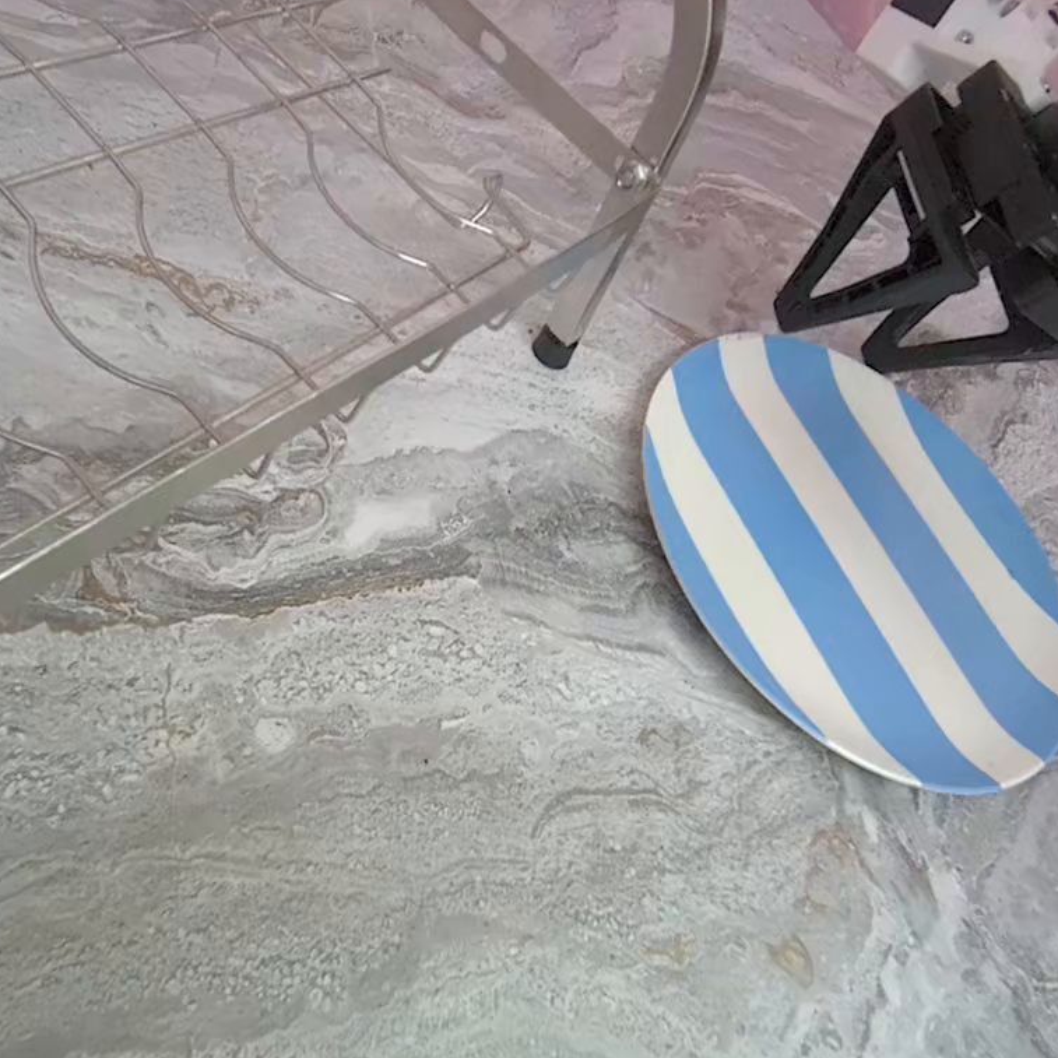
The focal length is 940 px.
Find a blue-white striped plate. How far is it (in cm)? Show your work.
Position in the image: (860, 563)
Endpoints: (668, 373), (1050, 755)
Span in the image = √((1050 − 668)² + (755 − 373)²) = 540 px
Real span ≈ 20.1 cm
Distance = focal length × real span ÷ span in the image = 940 × 20.1 ÷ 540 = 35.0 cm
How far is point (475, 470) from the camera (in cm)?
33.2
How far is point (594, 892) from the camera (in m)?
0.27
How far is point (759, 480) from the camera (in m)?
0.38
